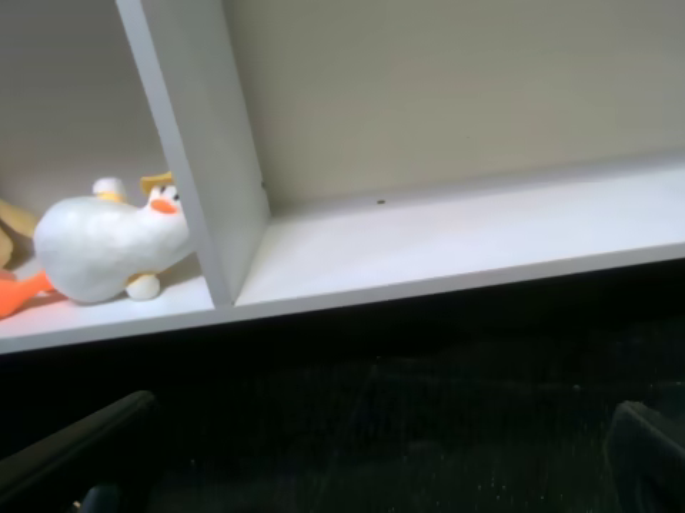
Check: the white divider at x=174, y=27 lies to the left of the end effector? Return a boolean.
true

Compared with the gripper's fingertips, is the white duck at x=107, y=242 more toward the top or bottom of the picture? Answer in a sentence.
The white duck at x=107, y=242 is nearer the top of the picture than the gripper's fingertips.

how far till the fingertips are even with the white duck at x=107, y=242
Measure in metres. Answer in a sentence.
The white duck at x=107, y=242 lies ahead of the gripper tips, along the gripper axis, by 0.205 metres.

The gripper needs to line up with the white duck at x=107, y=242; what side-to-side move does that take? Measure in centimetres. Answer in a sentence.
Lining my fingers up with the white duck at x=107, y=242 takes a sideways move of 19.2 centimetres left.

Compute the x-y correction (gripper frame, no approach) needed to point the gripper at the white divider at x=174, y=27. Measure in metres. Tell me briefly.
Go 0.132 metres left and 0.065 metres up.

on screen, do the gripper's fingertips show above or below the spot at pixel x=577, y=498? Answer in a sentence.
In the photo, the gripper's fingertips are above the spot at pixel x=577, y=498.

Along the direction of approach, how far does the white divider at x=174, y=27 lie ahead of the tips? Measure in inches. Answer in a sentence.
Counting only the direction the gripper points, the white divider at x=174, y=27 is ahead of the jaw tips by 9.4 inches.

